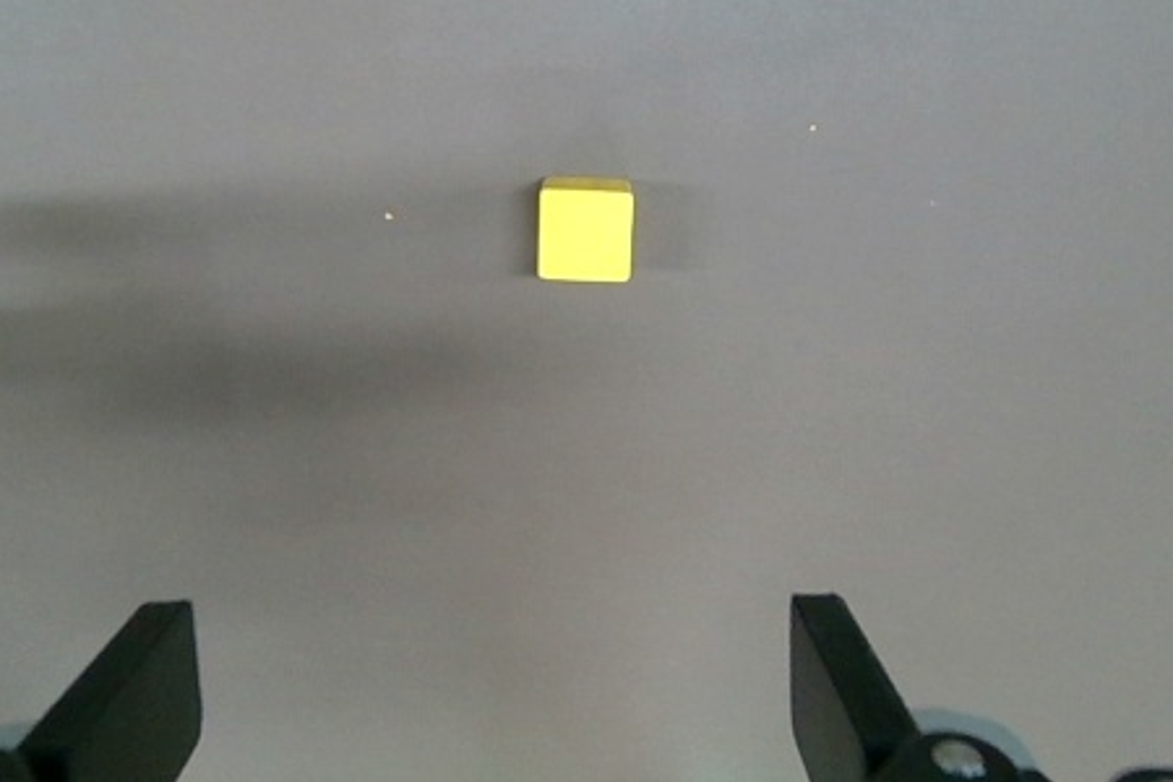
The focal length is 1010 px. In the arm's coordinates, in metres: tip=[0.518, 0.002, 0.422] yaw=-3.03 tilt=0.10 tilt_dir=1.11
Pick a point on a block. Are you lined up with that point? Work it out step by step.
Block: at (582, 233)
Where the gripper would land: (572, 220)
Gap right in the image ≈ 0.005 m
Gap up in the image ≈ -0.007 m
Image right, in the arm's axes = (cos(yaw), sin(yaw)) = (cos(-3.03), sin(-3.03)) = (-0.994, -0.111)
Image up, in the arm's axes = (-sin(yaw), cos(yaw)) = (0.111, -0.994)
Move = gap right × image right + gap up × image up = 0.005 × (-0.994, -0.111) + (-0.007) × (0.111, -0.994) = (-0.006, 0.006) m
Target = tip + move = (0.518, 0.002) + (-0.006, 0.006) = (0.512, 0.008) m
Distance to move = √((-0.006)² + 0.006²) = 0.008 m
Lined up (within 0.02 m)? 0.008 < 0.02, so yes
